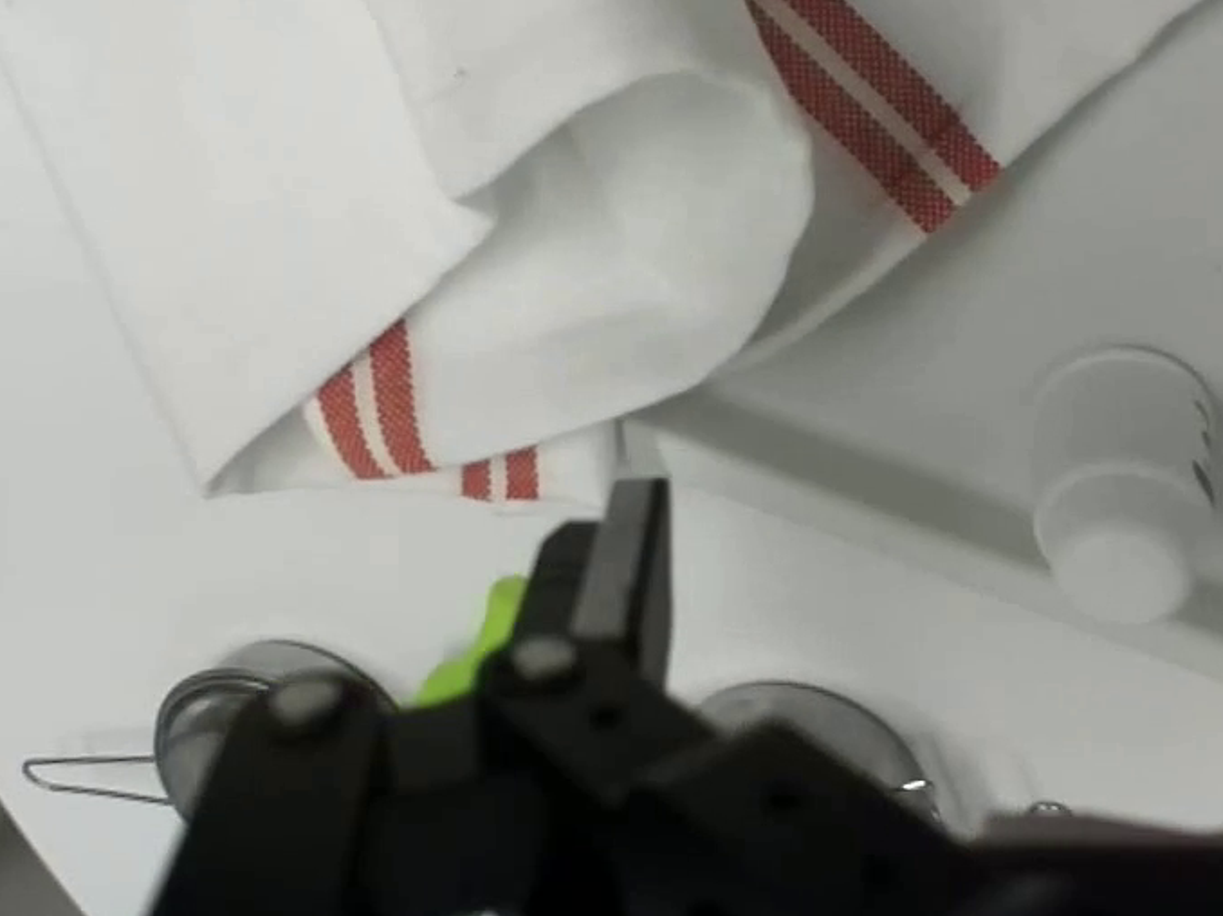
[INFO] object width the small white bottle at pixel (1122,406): 38 millimetres.
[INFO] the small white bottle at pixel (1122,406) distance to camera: 316 millimetres.
